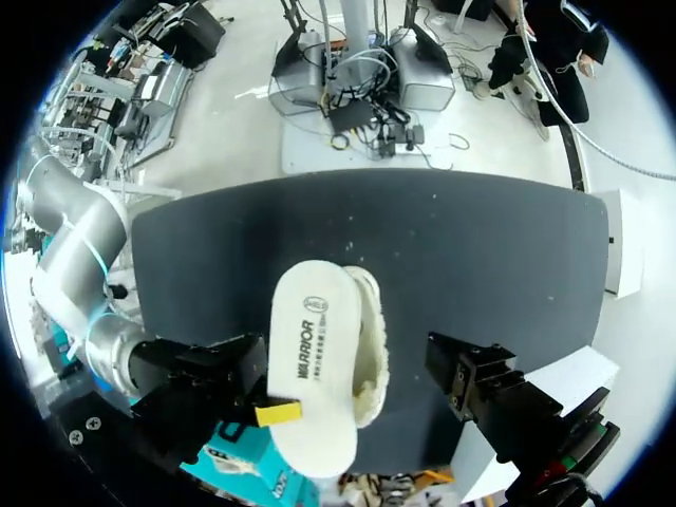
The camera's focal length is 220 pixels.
The insole at pixel (301, 360) and the spot at (444, 200): distance? Roughly is fine. Answer in a sentence.
The distance separating the insole at pixel (301, 360) and the spot at (444, 200) is roughly 27cm.
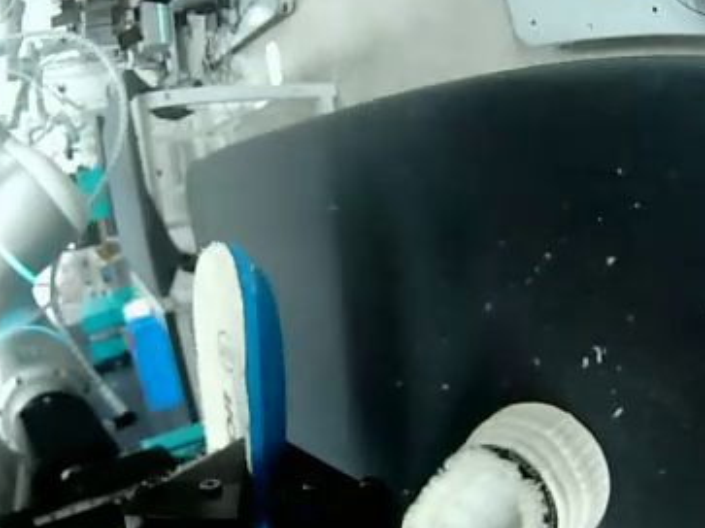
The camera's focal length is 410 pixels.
The insole at pixel (251, 383) and the spot at (302, 323): distance? Roughly is fine. Answer in a sentence.
The distance separating the insole at pixel (251, 383) and the spot at (302, 323) is roughly 25cm.
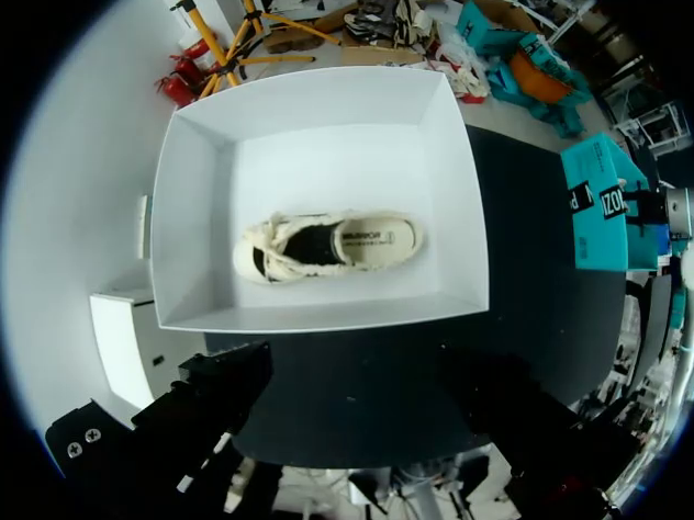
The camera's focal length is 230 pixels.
The pale shoe at pixel (326, 247) and the spot at (389, 314): distance? Roughly is fine. Answer in a sentence.
The distance separating the pale shoe at pixel (326, 247) and the spot at (389, 314) is roughly 11cm.
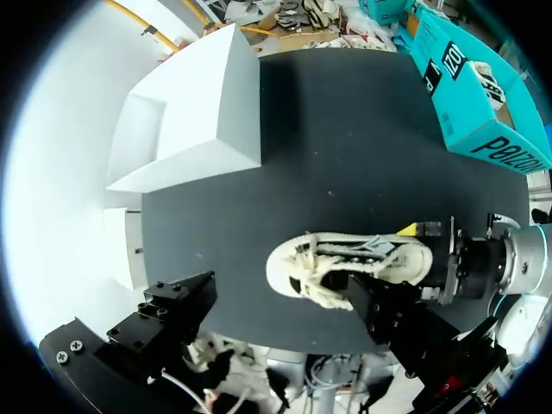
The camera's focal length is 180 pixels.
The shoe at pixel (345, 263) and the spot at (208, 281): distance? Roughly is fine. Answer in a sentence.
The distance separating the shoe at pixel (345, 263) and the spot at (208, 281) is roughly 16cm.
